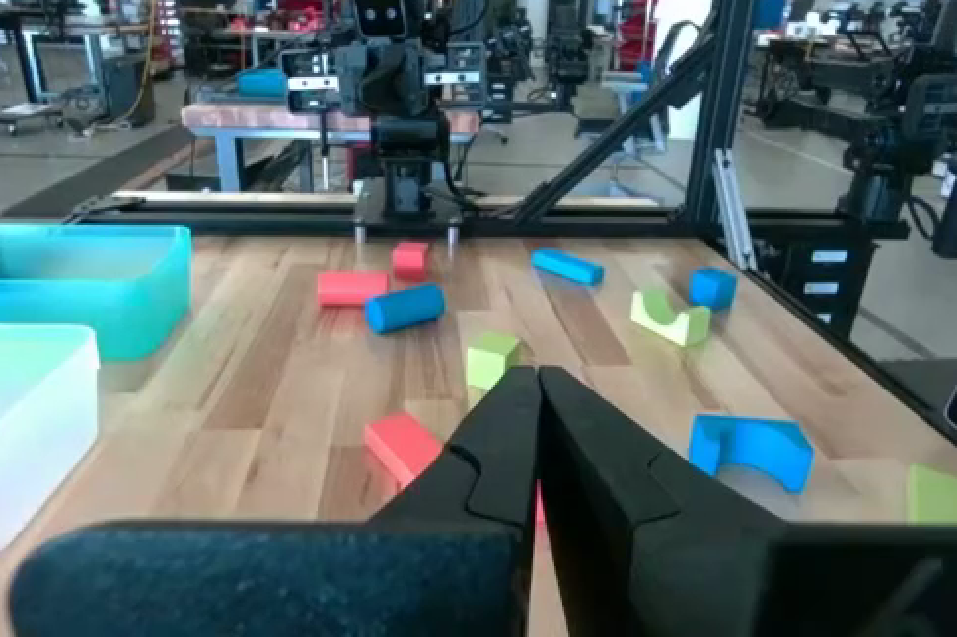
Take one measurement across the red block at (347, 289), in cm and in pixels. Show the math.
True size ≈ 6.0 cm
Endpoints: (318, 289), (387, 289)
Apparent size = 387 - 318 = 69 px
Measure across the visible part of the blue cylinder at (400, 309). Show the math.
True size ≈ 6.5 cm
Endpoints: (368, 317), (443, 299)
Apparent size = √((443 - 368)² + (317 - 299)²) = 77 px
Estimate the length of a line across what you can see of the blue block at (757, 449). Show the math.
True size ≈ 6.7 cm
Endpoints: (690, 436), (812, 461)
Apparent size = √((812 - 690)² + (461 - 436)²) = 125 px
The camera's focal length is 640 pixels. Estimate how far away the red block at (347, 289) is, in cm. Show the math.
Distance = focal length · true size / apparent size = 640 · 6.0 / 69 = 55.7 cm
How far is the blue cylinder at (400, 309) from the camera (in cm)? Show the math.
Distance = focal length · true size / apparent size = 640 · 6.5 / 77 = 54.0 cm
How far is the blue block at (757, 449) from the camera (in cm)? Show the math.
Distance = focal length · true size / apparent size = 640 · 6.7 / 125 = 34.3 cm
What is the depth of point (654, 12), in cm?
381.3
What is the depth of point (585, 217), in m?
0.783
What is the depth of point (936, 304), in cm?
253.1
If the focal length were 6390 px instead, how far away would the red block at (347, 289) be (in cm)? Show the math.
Distance = focal length · true size / apparent size = 6390 · 6.0 / 69 = 555.7 cm
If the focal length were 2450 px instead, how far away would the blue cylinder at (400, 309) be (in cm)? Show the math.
Distance = focal length · true size / apparent size = 2450 · 6.5 / 77 = 206.8 cm
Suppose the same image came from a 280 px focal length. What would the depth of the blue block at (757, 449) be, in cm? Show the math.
Distance = focal length · true size / apparent size = 280 · 6.7 / 125 = 15.0 cm
